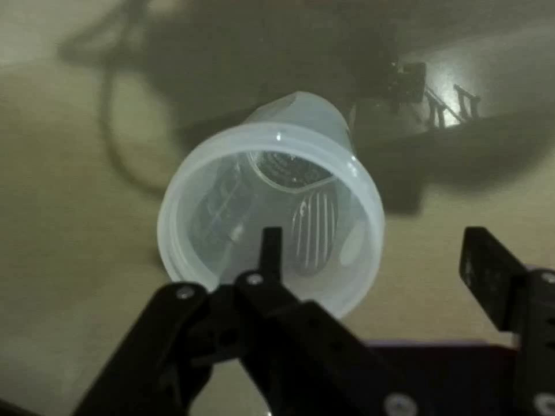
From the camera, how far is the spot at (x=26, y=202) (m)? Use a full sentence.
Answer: The camera sees the spot at (x=26, y=202) at a depth of 0.330 meters.
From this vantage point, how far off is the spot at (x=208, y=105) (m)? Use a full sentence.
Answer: The estimated depth of the spot at (x=208, y=105) from the camera is 0.278 meters.
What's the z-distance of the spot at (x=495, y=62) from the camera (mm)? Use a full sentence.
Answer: The depth of the spot at (x=495, y=62) is 244 millimeters.
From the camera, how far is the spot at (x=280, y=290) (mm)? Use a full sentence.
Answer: The z-distance from the camera to the spot at (x=280, y=290) is 115 millimeters.
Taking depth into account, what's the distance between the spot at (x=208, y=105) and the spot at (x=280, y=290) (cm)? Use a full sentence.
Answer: Between the spot at (x=208, y=105) and the spot at (x=280, y=290), the distance is 19.1 centimeters.
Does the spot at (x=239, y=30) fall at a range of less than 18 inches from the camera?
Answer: yes
